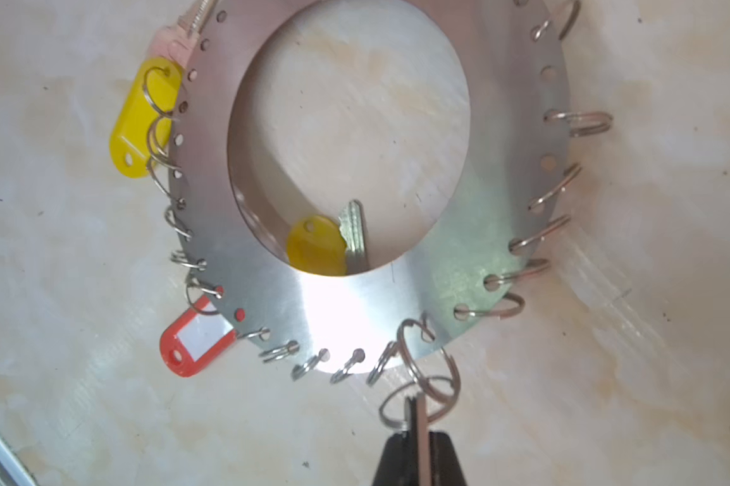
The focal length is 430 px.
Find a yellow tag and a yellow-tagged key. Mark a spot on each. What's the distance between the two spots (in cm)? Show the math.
Yellow tag: pixel (314, 241), depth: about 16.1 cm
Yellow-tagged key: pixel (158, 72), depth: about 16.5 cm
Difference across the image: about 8.7 cm
Depth difference = 16.5 - 16.1 = 0.4 cm
Straight-line distance = sqrt(difference across the image^2 + depth difference^2) = sqrt(8.7^2 + 0.4^2) = 8.7 cm
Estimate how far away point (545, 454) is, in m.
0.157
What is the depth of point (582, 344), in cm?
15.0
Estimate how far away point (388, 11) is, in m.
0.148
